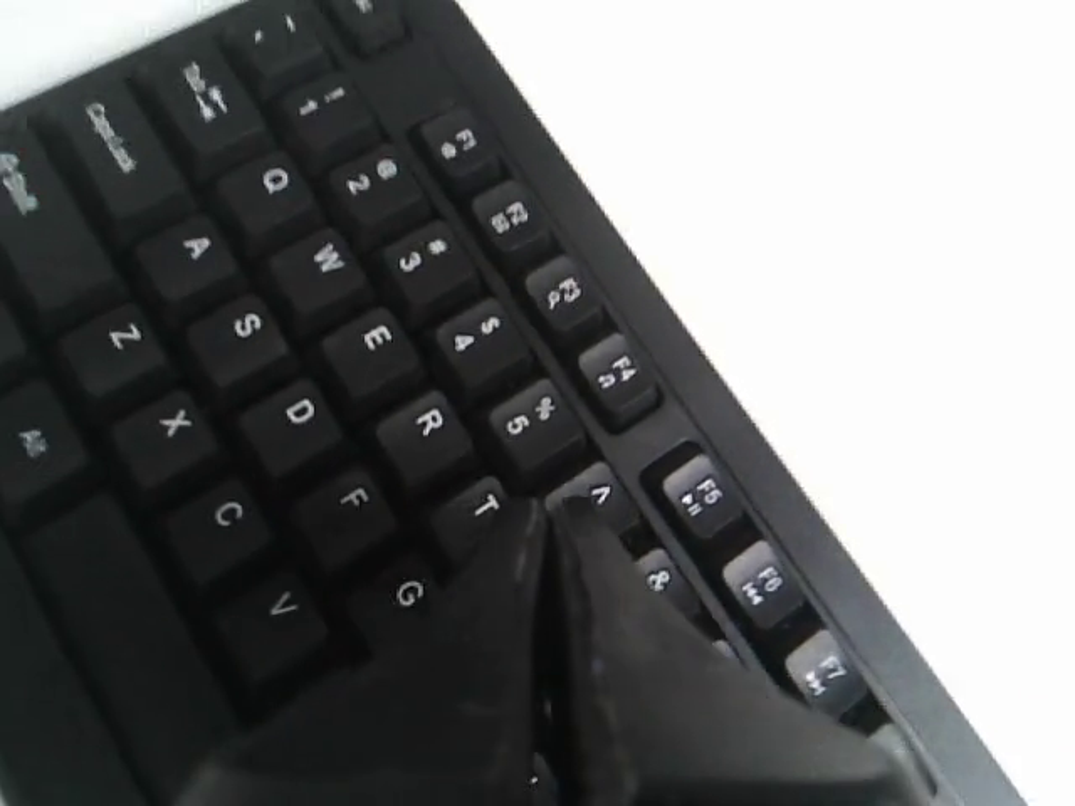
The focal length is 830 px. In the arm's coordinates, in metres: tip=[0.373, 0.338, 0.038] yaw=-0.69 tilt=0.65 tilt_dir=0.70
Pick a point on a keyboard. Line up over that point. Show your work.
Keyboard: at (326, 311)
Spot straight below the gripper: (517, 602)
Error right in the image ≈ -0.038 m
Error up in the image ≈ 0.054 m
Image right, in the arm's axes = (cos(yaw), sin(yaw)) = (cos(-0.69), sin(-0.69)) = (0.771, -0.637)
Image up, in the arm's axes = (-sin(yaw), cos(yaw)) = (0.637, 0.771)
Move = error right × image right + error up × image up = -0.038 × (0.771, -0.637) + 0.054 × (0.637, 0.771) = (0.005, 0.066) m
Goal = tip + move = (0.373, 0.338) + (0.005, 0.066) = (0.378, 0.404) m
Distance to move = √(0.005² + 0.066²) = 0.066 m
Lined up to begin with (within 0.02 m)? 0.066 ≥ 0.02, so no
